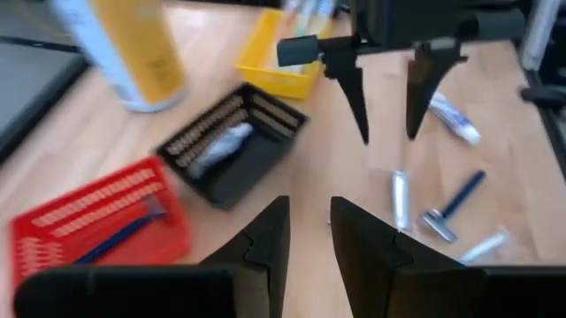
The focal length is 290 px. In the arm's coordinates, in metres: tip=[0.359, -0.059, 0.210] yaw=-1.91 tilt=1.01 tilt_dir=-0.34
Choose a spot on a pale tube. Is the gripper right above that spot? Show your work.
Pale tube: pixel (221, 147)
Spot straight below the gripper: (295, 314)
Error right in the picture ≈ -0.090 m
Error up in the picture ≈ 0.181 m
Picture right, in the arm's axes = (cos(yaw), sin(yaw)) = (cos(-1.91), sin(-1.91)) = (-0.333, -0.943)
Picture up, in the arm's axes = (-sin(yaw), cos(yaw)) = (0.943, -0.333)
Move = error right × picture right + error up × picture up = -0.090 × (-0.333, -0.943) + 0.181 × (0.943, -0.333) = (0.201, 0.025) m
Target = tip + move = (0.359, -0.059) + (0.201, 0.025) = (0.560, -0.034) m
Distance to move = √(0.201² + 0.025²) = 0.203 m
Lined up (within 0.02 m)? 0.203 ≥ 0.02, so no
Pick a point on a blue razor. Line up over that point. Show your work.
Blue razor: pixel (120, 234)
Spot straight below the gripper: (295, 314)
Error right in the picture ≈ -0.194 m
Error up in the picture ≈ 0.078 m
Picture right, in the arm's axes = (cos(yaw), sin(yaw)) = (cos(-1.91), sin(-1.91)) = (-0.333, -0.943)
Picture up, in the arm's axes = (-sin(yaw), cos(yaw)) = (0.943, -0.333)
Move = error right × picture right + error up × picture up = -0.194 × (-0.333, -0.943) + 0.078 × (0.943, -0.333) = (0.138, 0.157) m
Target = tip + move = (0.359, -0.059) + (0.138, 0.157) = (0.497, 0.098) m
Distance to move = √(0.138² + 0.157²) = 0.209 m
Lined up before the move (within 0.02 m)? 0.209 ≥ 0.02, so no
